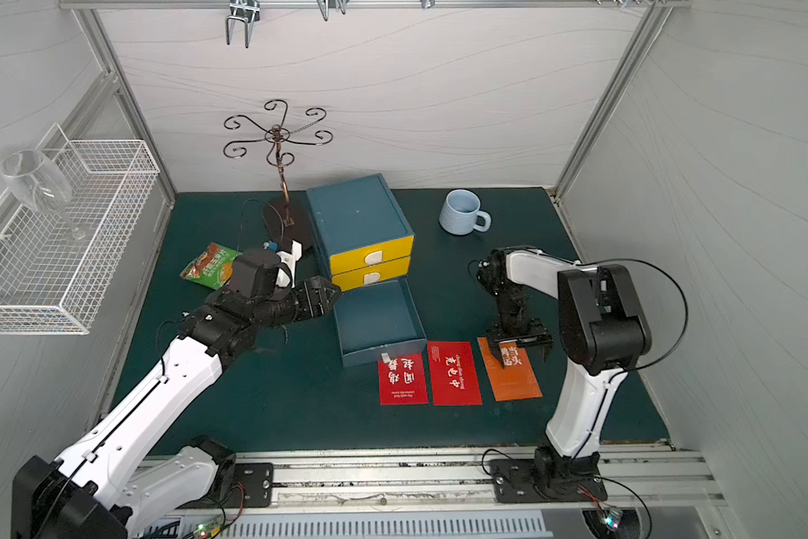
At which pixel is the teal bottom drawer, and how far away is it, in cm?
(373, 322), 95.8 cm
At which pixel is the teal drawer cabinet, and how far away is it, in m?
(363, 235), 0.851 m
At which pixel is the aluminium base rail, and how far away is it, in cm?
(308, 484), 76.2 cm
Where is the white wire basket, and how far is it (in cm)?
(57, 267), 68.2 cm
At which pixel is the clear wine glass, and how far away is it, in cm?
(48, 188), 62.9 cm
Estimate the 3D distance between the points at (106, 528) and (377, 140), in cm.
98.9
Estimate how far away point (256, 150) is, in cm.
85.7
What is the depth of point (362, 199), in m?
0.917
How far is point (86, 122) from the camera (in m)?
0.820
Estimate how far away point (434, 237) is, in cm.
118.0
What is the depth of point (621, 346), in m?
0.533
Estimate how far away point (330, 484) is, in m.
0.762
